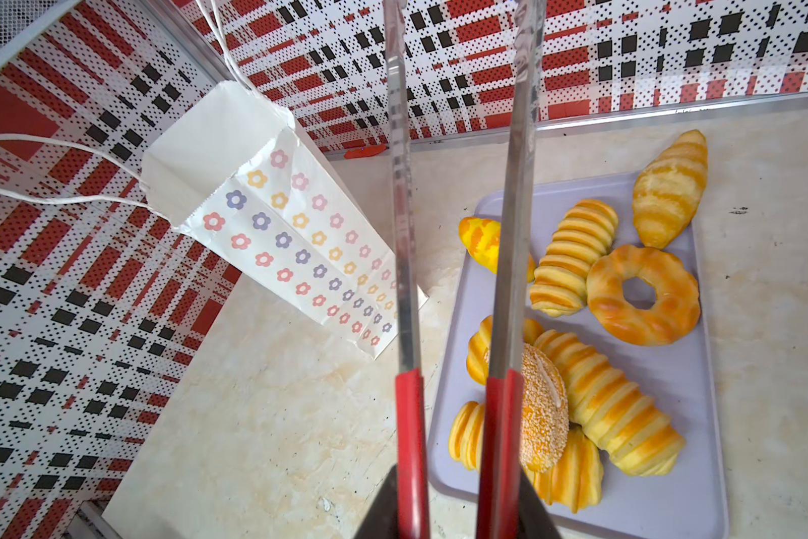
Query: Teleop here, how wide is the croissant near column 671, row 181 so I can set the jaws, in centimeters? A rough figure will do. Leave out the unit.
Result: 7
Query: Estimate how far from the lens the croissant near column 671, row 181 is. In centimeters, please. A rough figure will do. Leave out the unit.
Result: 35
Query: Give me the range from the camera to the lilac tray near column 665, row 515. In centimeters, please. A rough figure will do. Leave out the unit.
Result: 28
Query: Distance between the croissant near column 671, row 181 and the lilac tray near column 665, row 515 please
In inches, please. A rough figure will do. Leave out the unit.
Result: 12
